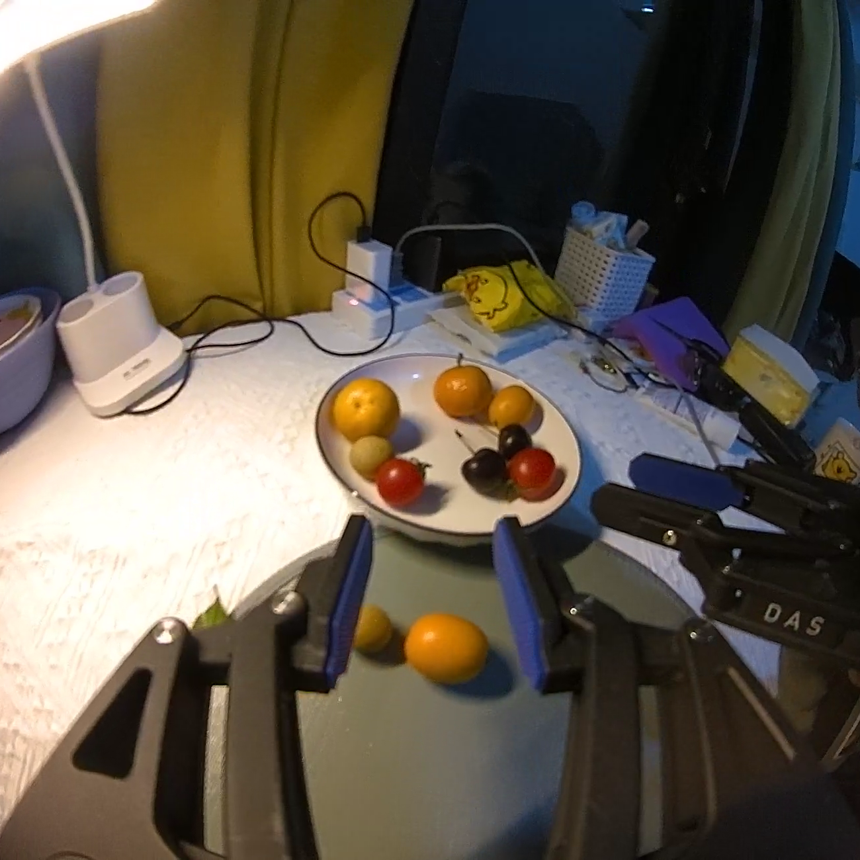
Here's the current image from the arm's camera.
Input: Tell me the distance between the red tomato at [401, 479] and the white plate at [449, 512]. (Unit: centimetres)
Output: Roughly 3.8 centimeters
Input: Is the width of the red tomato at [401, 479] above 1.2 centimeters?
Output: Yes
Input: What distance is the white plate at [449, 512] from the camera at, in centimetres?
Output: Roughly 23.8 centimeters
